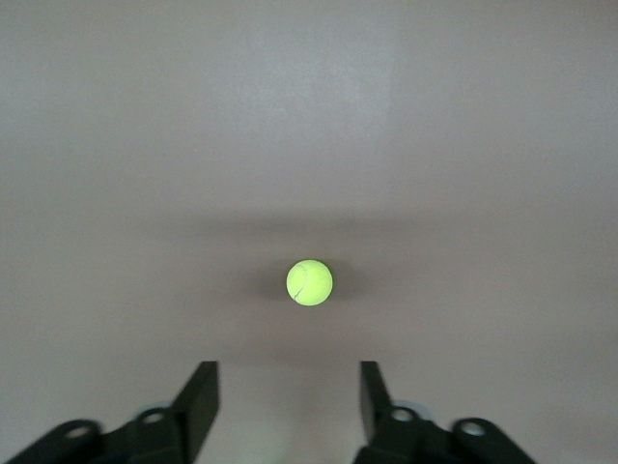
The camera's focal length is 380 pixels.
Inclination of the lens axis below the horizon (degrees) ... 77 deg
